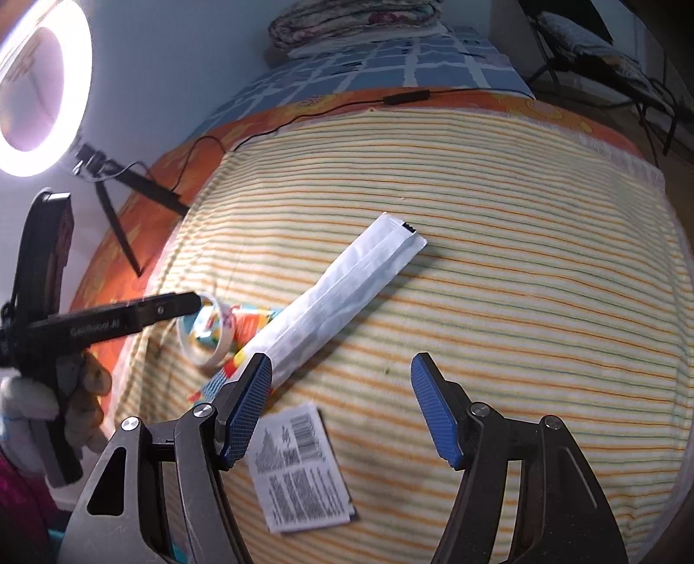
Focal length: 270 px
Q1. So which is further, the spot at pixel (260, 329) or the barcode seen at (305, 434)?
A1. spot at pixel (260, 329)

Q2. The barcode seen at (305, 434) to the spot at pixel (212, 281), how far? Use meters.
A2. 0.155

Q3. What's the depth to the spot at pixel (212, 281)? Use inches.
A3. 8.7

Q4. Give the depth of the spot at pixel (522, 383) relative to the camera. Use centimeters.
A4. 11.8

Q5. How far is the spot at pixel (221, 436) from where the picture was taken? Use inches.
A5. 2.6

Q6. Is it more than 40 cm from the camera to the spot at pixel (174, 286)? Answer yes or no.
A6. no

